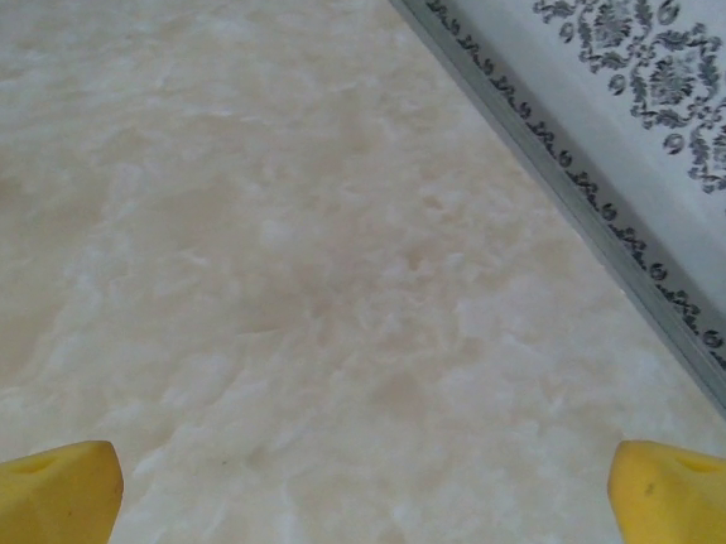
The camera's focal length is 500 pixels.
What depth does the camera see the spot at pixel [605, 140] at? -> 0.376 metres
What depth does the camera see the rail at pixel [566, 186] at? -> 0.408 metres
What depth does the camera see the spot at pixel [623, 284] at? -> 0.335 metres
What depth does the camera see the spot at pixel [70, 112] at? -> 0.347 metres
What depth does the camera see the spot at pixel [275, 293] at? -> 0.298 metres
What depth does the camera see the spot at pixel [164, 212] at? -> 0.316 metres
